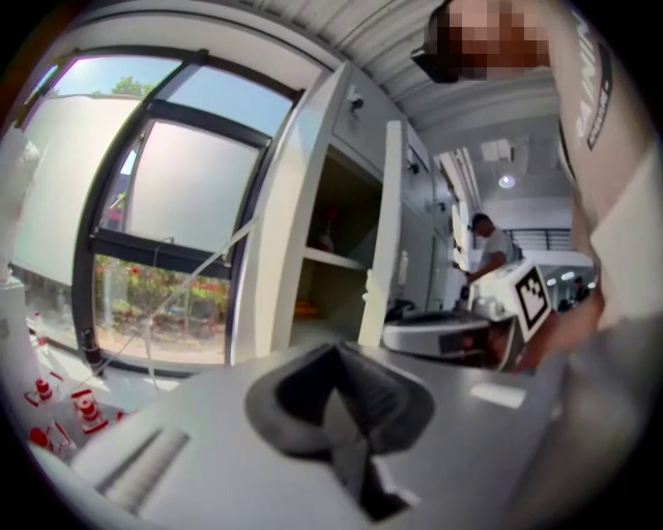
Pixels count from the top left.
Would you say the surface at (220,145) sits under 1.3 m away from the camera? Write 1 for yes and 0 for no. 1
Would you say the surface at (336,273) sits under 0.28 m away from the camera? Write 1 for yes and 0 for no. 0
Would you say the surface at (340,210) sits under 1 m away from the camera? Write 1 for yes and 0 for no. 1
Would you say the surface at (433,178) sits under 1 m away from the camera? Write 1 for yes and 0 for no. 1
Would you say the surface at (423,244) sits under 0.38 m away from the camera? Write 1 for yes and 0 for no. 0
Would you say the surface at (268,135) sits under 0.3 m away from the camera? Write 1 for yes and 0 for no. 0
